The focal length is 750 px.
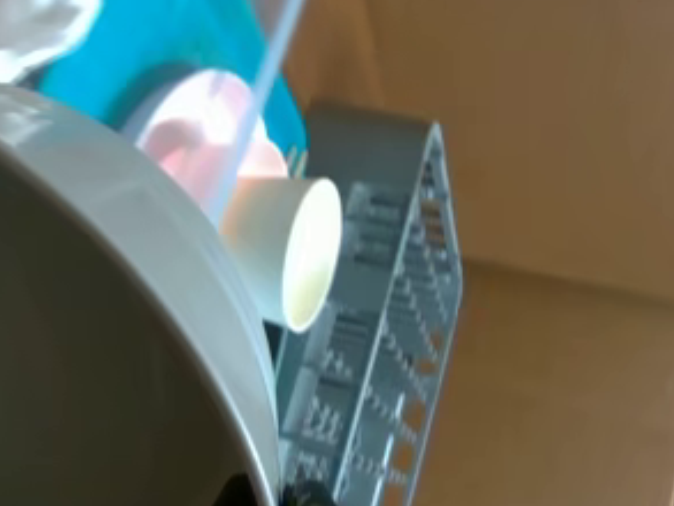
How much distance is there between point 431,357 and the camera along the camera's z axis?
928 millimetres

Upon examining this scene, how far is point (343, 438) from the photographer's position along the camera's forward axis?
530mm

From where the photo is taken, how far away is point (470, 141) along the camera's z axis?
901 millimetres

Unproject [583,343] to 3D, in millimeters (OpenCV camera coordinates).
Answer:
(390, 145, 1230)

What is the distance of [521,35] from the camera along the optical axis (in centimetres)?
69.3

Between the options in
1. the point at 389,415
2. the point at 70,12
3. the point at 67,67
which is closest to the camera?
the point at 70,12

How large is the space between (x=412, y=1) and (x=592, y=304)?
72.6 cm

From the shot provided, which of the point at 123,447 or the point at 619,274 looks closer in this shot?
the point at 123,447

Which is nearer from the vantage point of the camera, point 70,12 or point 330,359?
point 70,12

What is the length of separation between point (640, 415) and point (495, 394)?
214mm

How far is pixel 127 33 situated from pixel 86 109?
4.5 centimetres

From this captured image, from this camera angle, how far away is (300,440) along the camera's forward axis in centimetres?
53.7

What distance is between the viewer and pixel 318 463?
529 mm

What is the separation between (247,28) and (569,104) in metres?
0.448

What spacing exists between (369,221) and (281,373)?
13.3cm

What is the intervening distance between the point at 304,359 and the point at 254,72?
0.692ft

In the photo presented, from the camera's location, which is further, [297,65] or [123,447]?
[297,65]

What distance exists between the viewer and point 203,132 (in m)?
0.421

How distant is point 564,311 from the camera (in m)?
1.253

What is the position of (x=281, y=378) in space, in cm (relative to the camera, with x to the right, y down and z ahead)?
(-4.1, 9.2, 54.7)

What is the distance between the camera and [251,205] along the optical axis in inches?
13.83

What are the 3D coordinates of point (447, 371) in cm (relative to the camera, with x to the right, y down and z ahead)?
(18.0, 19.6, 126.1)

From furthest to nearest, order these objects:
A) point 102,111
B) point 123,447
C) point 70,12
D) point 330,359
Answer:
point 330,359 → point 102,111 → point 70,12 → point 123,447
